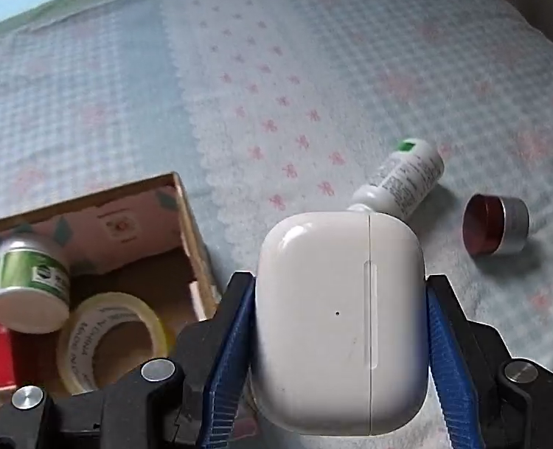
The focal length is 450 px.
From this vantage point, how far off is the white rounded plastic earbud case at (341, 323), in centimeters? -> 10.2
I'd like the distance from the camera to the green-labelled white-lidded jar at (29, 284). Answer in centimeters. -> 29.9
Of the two, the green-marked label at (404, 179) and the bed at (312, 74), which one is farther back? -> bed
Measure how far point (443, 441) and the bed at (312, 74) are from each other. Answer in centimeters. -> 40.5
Judge whether point (159, 122) lies more than 20 centimeters away from the camera. (yes/no) -> yes
Need the farther of point (443, 441) and point (331, 3) from the camera. -> point (331, 3)
Does the open brown cardboard box at (194, 237) lie beyond 60 centimeters of the camera? (yes/no) -> no
